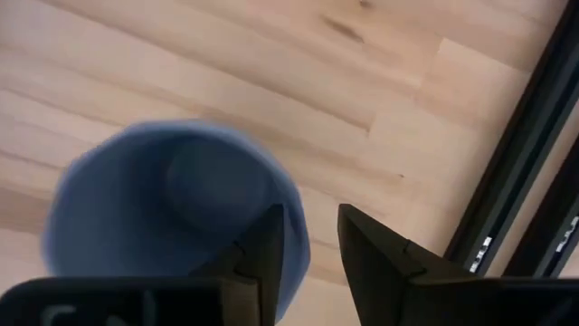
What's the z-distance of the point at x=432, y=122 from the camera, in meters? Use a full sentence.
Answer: Looking through the camera, the point at x=432, y=122 is about 0.206 m away.
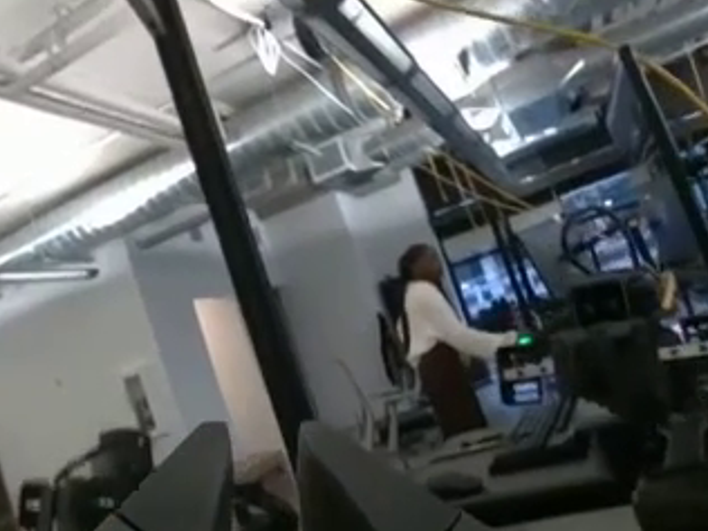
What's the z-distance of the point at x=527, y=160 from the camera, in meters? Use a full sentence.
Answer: Looking through the camera, the point at x=527, y=160 is about 5.529 m away.
